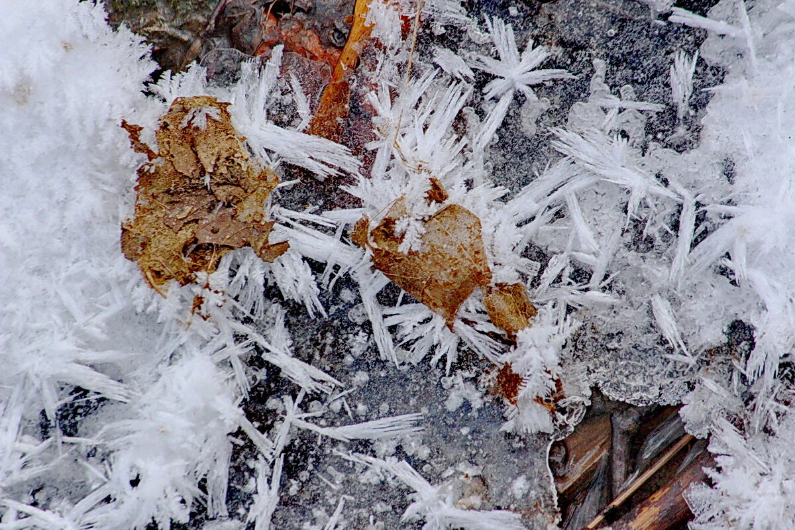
**Quick check: width of the dead plant debris located at (196, 196)? Reply in plain English.**
1.4 inches

**How wide is the reddish leaf fragment located at (434, 258), so I know how far to open the claw? Reply in plain English.**
Probably around 1.0 inches.

**Estimate how far the dead plant debris located at (196, 196) lies from the reddish leaf fragment located at (434, 258) in the physical scene. Reply in plain English.**
2.6 inches or so.

**Give the depth of the reddish leaf fragment located at (434, 258) relative to the camera. Reply in plain English.**
I'd estimate 6.9 inches.

**How far away does the dead plant debris located at (196, 196) sit from the point where this was shot? Reply in plain English.**
Looks like 6.9 inches.

**How long is the reddish leaf fragment located at (434, 258)? Reply in plain English.**
Probably 1.5 inches.

